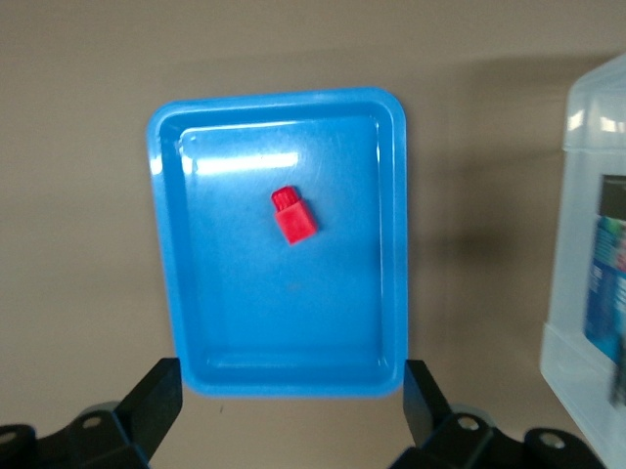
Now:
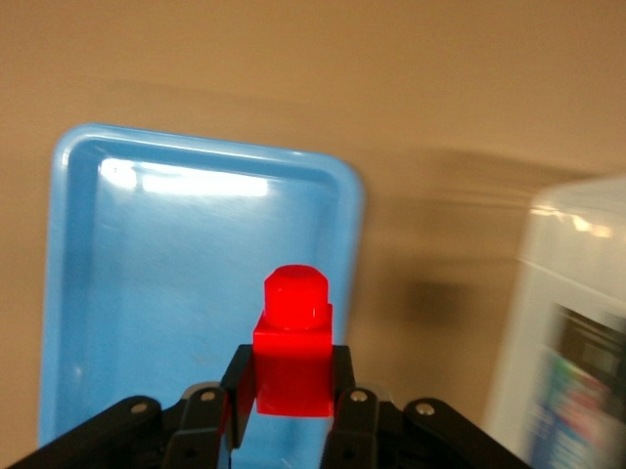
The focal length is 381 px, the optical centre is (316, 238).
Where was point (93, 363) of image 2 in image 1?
[205, 304]
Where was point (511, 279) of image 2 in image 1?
[554, 170]
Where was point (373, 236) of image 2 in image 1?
[421, 154]
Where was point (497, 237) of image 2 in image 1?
[535, 134]
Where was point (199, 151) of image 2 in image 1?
[261, 108]
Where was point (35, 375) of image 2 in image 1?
[163, 321]
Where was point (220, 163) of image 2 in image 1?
[279, 115]
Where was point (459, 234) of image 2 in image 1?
[499, 137]
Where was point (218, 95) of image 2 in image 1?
[266, 57]
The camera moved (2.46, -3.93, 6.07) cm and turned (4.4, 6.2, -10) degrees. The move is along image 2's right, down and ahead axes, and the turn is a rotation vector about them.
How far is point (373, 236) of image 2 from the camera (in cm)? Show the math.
Match in image 1: (421, 154)
Lens distortion: small
Corrected for the turn = (421, 154) rotated by (-4.4, -6.2, 10) degrees = (387, 201)
Shift in y = 201 − 236 = -35 px
Pixels from centre = 201 − 238 = -37 px
Depth = (focal length × move down − pixels from centre × move ahead) / shift = (381 × (-3.93) − (-37) × 6.07) / (-35) = (-1497.33 − (-224.59)) / (-35) = -1272.74 / (-35) = 36.4 cm
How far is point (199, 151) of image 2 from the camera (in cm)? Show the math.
Match in image 1: (261, 108)
Lens distortion: small
Corrected for the turn = (261, 108) rotated by (-4.4, -6.2, 10) degrees = (241, 127)
Shift in x = 241 − 199 = 42 px
Pixels from centre = 241 − 316 = -75 px
Depth = (focal length × move right − pixels from centre × move ahead) / shift = (381 × 2.46 − (-75) × 6.07) / 42 = (937.26 − (-455.25)) / 42 = 1392.51 / 42 = 33.2 cm
